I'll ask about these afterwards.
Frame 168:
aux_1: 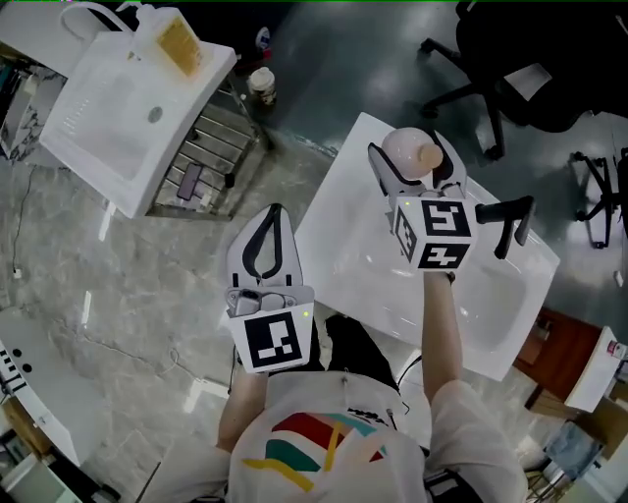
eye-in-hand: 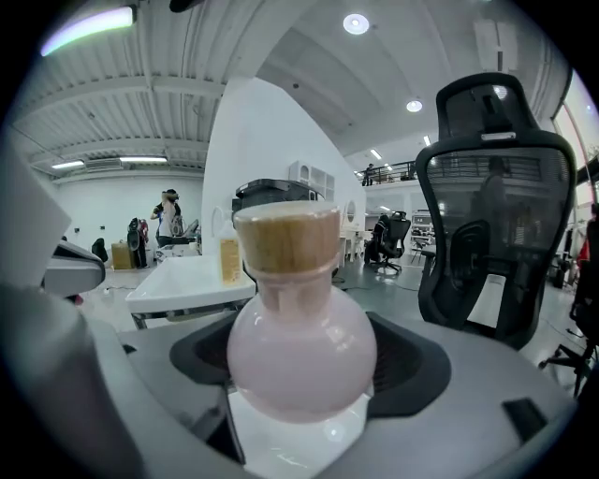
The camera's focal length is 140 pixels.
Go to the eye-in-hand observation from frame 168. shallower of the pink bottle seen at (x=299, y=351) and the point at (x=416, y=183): The pink bottle seen at (x=299, y=351)
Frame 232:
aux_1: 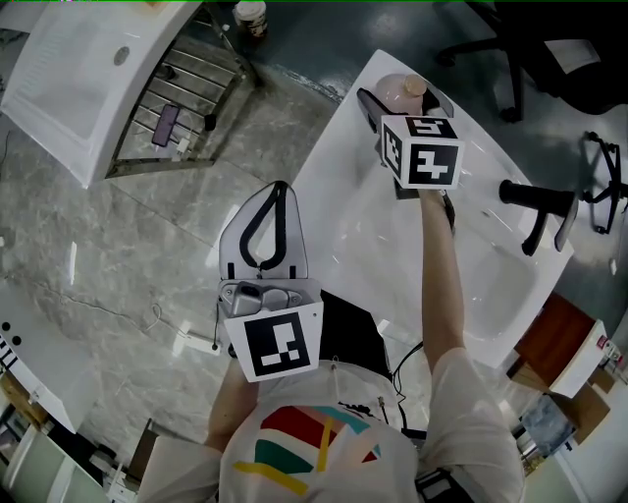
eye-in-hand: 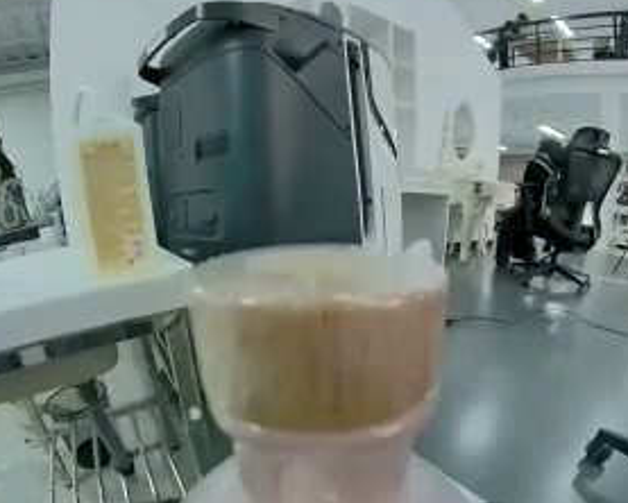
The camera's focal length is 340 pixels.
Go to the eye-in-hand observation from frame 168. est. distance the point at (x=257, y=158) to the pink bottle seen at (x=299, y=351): 2.4 meters
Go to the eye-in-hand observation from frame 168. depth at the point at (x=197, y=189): 3.2 meters
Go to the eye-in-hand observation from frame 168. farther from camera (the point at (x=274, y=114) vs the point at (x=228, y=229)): The point at (x=274, y=114)
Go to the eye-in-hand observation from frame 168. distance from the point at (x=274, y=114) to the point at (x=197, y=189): 2.8 meters
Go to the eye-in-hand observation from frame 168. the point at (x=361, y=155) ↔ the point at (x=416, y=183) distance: 2.6 meters
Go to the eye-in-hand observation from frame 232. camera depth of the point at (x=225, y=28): 0.7 meters
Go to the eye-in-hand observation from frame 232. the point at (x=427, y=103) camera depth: 2.8 meters
